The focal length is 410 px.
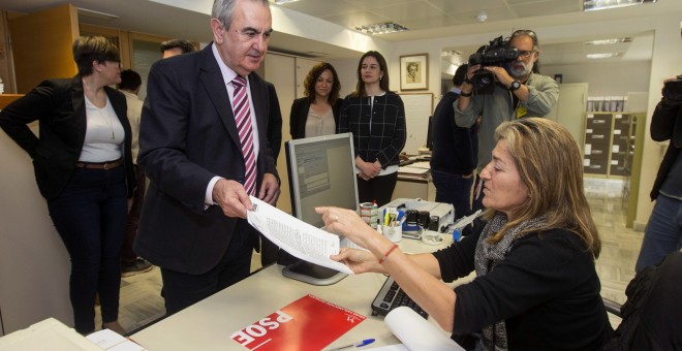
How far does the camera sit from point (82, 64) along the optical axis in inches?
86.4

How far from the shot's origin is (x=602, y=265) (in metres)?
3.69

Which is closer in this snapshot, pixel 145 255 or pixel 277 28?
pixel 145 255

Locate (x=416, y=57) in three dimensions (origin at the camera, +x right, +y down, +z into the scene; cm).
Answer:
(116, -181, 623)

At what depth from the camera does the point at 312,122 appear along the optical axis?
10.4ft

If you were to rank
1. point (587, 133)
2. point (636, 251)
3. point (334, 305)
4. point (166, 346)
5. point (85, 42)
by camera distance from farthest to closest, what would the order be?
point (587, 133), point (636, 251), point (85, 42), point (334, 305), point (166, 346)

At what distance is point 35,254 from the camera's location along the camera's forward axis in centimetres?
236

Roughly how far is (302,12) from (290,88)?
4.12ft

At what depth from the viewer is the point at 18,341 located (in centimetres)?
66

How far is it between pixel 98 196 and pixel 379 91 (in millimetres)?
1843

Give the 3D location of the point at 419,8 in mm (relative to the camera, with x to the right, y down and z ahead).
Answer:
(832, -1781, 4348)

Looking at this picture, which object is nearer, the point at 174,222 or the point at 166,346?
the point at 166,346

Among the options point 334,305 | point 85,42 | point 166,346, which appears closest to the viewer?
point 166,346

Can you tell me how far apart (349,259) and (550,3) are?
13.5 feet

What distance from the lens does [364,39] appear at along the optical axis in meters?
5.72

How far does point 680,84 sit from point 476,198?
108 cm

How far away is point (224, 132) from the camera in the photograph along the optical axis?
4.28 ft

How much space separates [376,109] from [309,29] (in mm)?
2321

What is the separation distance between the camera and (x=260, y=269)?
4.81 ft

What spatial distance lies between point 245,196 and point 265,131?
20.3 inches

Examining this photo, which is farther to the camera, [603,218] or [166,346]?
[603,218]

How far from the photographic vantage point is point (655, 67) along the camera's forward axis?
458 cm

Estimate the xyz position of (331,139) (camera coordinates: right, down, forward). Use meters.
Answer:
(-0.04, -0.14, 1.56)
